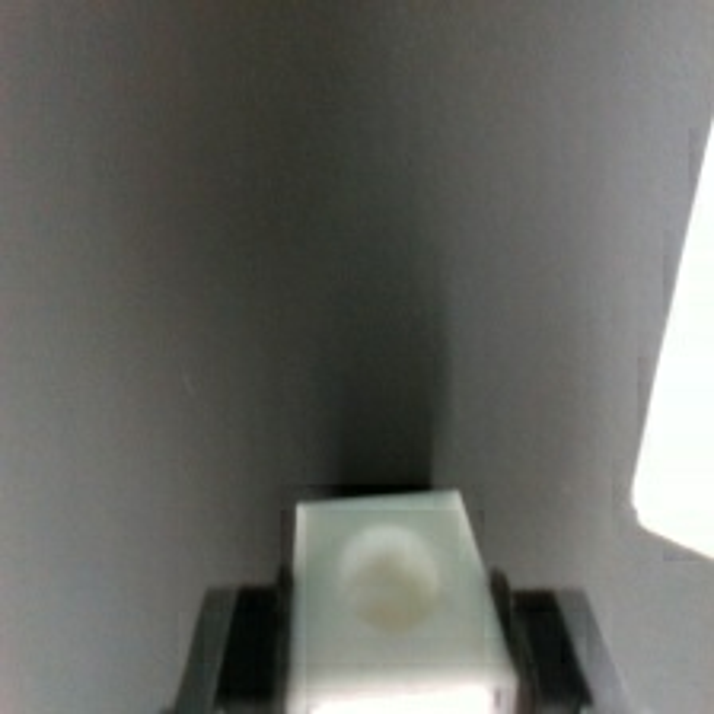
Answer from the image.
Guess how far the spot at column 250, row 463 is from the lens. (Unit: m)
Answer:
0.102 m
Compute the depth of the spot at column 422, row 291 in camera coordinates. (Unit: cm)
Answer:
9.9 cm
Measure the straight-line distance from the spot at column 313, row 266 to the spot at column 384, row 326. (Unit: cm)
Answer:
1.5 cm
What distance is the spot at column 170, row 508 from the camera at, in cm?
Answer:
10.3 cm
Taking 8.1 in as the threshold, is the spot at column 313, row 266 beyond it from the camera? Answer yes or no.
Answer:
no
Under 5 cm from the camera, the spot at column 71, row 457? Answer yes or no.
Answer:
no
